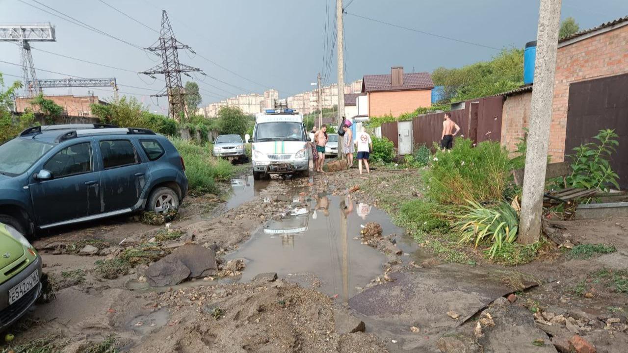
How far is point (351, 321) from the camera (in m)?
3.172
